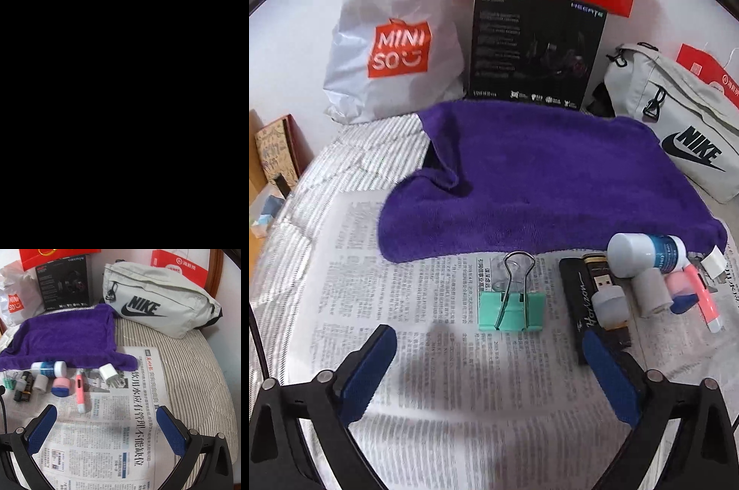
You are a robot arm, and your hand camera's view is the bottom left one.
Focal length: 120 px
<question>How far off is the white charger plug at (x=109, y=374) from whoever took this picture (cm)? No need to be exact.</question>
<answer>22 cm.</answer>
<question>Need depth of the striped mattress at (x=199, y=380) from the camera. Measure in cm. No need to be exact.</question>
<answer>23 cm.</answer>
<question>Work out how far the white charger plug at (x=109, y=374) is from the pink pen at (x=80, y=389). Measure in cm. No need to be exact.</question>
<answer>6 cm.</answer>
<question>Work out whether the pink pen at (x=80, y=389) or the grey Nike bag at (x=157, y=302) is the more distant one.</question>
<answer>The grey Nike bag.</answer>
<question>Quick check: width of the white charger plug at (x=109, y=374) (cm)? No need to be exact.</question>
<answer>3 cm.</answer>
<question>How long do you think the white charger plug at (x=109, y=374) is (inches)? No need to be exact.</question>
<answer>2 in.</answer>
